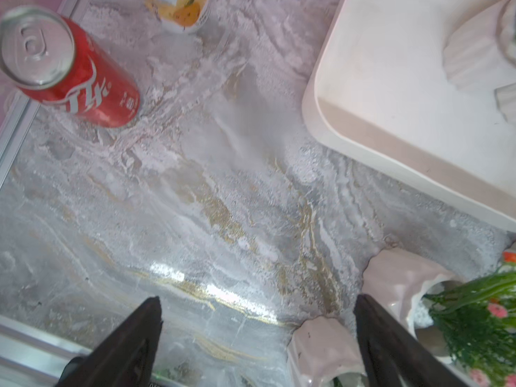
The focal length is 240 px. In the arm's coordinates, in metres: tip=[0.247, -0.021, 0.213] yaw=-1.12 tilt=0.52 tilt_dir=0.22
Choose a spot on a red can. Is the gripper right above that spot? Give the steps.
Red can: at (72, 72)
Spot straight below the gripper: (238, 223)
Error right in the image ≈ -0.125 m
Error up in the image ≈ 0.122 m
Image right, in the arm's axes = (cos(yaw), sin(yaw)) = (cos(-1.12), sin(-1.12)) = (0.436, -0.900)
Image up, in the arm's axes = (-sin(yaw), cos(yaw)) = (0.900, 0.436)
Move = error right * image right + error up * image up = -0.125 * (0.436, -0.900) + 0.122 * (0.900, 0.436) = (0.055, 0.166) m
Target = tip + move = (0.247, -0.021) + (0.055, 0.166) = (0.302, 0.145) m
Distance to move = sqrt(0.055^2 + 0.166^2) = 0.175 m
Lined up (within 0.02 m)? 0.175 >= 0.02, so no
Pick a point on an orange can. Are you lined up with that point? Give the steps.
Orange can: at (180, 0)
Spot straight below the gripper: (238, 223)
Error right in the image ≈ -0.061 m
Error up in the image ≈ 0.217 m
Image right, in the arm's axes = (cos(yaw), sin(yaw)) = (cos(-1.12), sin(-1.12)) = (0.436, -0.900)
Image up, in the arm's axes = (-sin(yaw), cos(yaw)) = (0.900, 0.436)
Move = error right * image right + error up * image up = -0.061 * (0.436, -0.900) + 0.217 * (0.900, 0.436) = (0.169, 0.150) m
Target = tip + move = (0.247, -0.021) + (0.169, 0.150) = (0.416, 0.129) m
Distance to move = sqrt(0.169^2 + 0.150^2) = 0.226 m
Lined up (within 0.02 m)? 0.226 >= 0.02, so no
